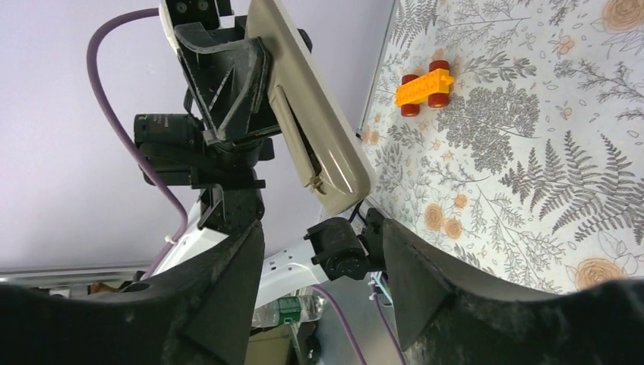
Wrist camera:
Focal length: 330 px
**Which way must you shift to be aligned with the orange toy car at [427, 87]: left or right?
[A] right [B] left**
[A] right

**How far must the jaws travel forward to reach the level of the orange toy car at [427, 87]?
[A] 0.322 meters [B] 0.171 meters**
[A] 0.322 meters

